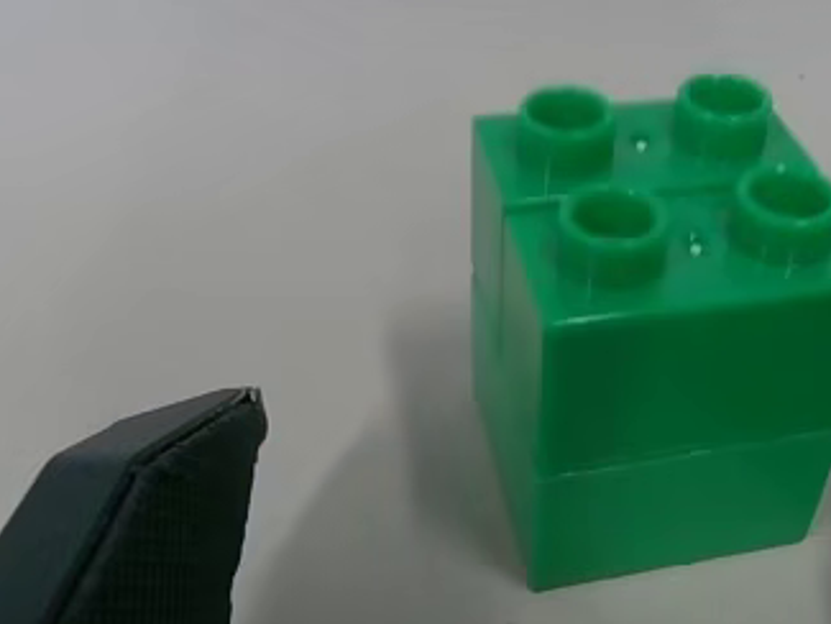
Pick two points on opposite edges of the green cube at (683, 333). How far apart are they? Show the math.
Physical size ≈ 4.9 cm
Edge pixels: (641, 101), (725, 556)
Size in pixels = √((725 − 641)² + (556 − 101)²) = 463 px
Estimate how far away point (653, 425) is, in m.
0.094
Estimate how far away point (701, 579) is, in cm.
11.1
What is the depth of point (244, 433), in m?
0.095
